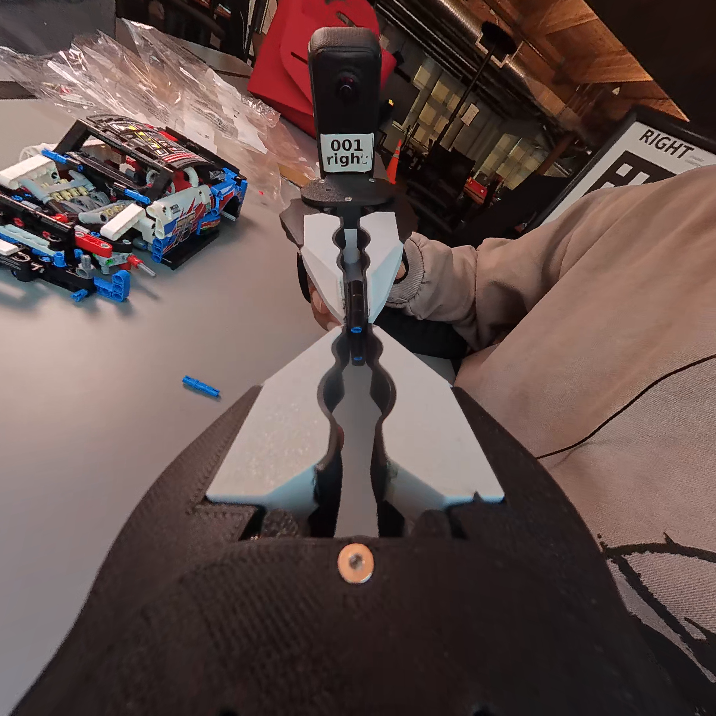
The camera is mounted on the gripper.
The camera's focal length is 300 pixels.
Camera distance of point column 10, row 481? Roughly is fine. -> About 13 cm.
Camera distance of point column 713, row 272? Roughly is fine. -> About 21 cm.
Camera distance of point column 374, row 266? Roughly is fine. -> About 17 cm.
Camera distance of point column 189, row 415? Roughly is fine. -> About 19 cm.
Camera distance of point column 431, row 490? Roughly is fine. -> About 7 cm.
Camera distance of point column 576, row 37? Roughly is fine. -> About 426 cm.
